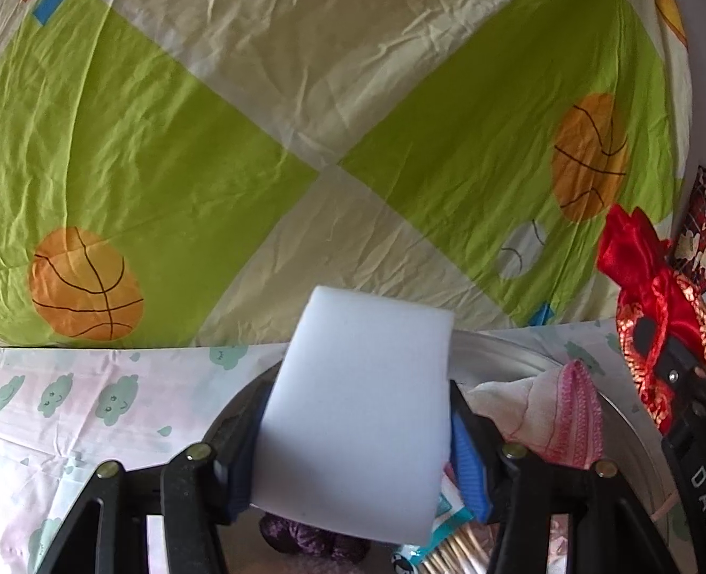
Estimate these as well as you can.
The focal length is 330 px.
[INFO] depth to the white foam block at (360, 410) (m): 0.093
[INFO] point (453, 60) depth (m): 0.211
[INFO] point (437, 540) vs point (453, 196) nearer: point (437, 540)
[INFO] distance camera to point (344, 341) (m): 0.111
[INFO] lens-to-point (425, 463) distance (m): 0.081
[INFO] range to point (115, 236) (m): 0.223
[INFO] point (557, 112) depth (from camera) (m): 0.257
